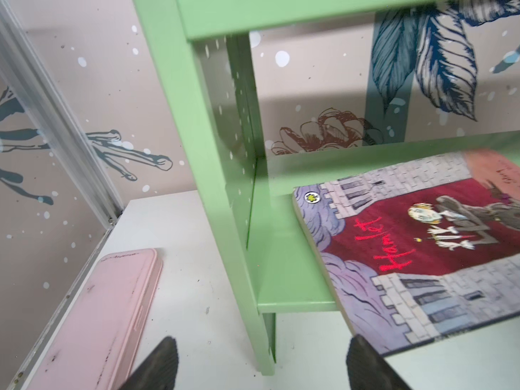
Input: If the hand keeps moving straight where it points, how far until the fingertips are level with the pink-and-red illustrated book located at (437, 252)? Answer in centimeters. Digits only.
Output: 7.0
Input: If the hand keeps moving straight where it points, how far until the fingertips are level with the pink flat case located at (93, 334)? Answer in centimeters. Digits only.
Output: 11.6
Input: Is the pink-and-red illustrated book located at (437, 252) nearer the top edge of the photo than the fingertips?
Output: yes
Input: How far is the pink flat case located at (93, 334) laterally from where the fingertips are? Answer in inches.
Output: 7.2 to the left
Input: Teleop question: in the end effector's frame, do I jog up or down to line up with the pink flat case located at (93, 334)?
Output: down
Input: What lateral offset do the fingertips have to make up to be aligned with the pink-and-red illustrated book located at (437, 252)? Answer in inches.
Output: 4.7 to the right
